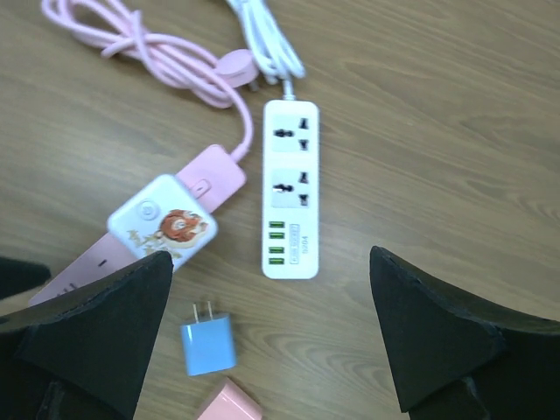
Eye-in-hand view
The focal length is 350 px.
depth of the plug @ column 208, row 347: 283 mm.
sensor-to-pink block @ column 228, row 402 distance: 280 mm.
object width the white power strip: 48 mm.
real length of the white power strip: 156 mm.
